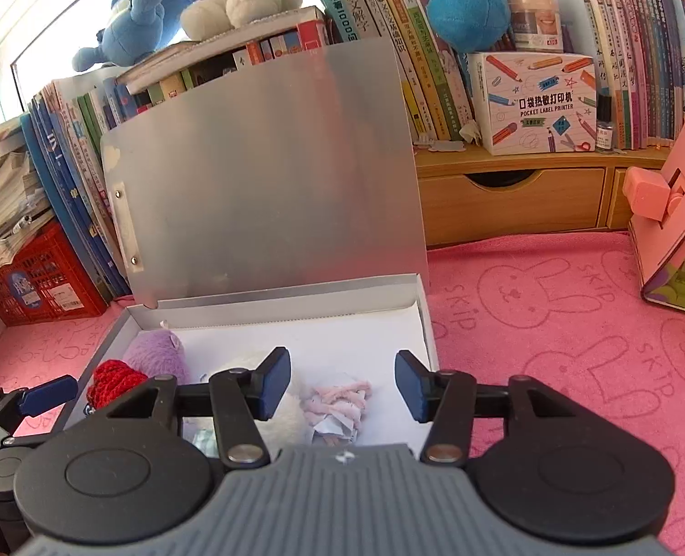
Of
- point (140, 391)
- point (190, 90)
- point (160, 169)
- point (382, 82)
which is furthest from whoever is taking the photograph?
point (160, 169)

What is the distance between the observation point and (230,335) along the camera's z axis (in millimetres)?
284

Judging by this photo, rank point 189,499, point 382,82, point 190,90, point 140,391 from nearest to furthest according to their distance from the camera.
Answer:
point 189,499 → point 140,391 → point 382,82 → point 190,90

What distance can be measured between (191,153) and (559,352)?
0.35 m

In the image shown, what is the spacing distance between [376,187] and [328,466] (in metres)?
0.24

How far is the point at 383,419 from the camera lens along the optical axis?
0.629ft

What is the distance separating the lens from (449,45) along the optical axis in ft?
0.85

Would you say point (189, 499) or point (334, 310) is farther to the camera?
point (334, 310)

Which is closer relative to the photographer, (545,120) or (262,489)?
(262,489)

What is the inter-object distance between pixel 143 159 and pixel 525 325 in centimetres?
37.4

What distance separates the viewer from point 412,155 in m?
0.25

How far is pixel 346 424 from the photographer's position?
0.18 metres

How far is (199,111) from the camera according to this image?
0.26 metres

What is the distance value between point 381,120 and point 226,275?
0.660ft

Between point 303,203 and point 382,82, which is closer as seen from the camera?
point 382,82

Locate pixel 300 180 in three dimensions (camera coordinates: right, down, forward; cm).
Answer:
(-3.5, -8.2, 27.5)

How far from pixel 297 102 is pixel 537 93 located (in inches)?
8.16

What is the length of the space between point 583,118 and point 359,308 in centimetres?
27.3

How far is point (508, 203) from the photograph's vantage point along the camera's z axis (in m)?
0.28

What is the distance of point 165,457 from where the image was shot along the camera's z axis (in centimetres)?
5.1

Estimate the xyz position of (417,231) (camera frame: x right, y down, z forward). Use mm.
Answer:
(61, -37, 267)

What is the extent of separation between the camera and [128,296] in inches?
14.69

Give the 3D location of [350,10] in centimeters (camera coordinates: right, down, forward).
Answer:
(0.7, -24.2, 23.7)
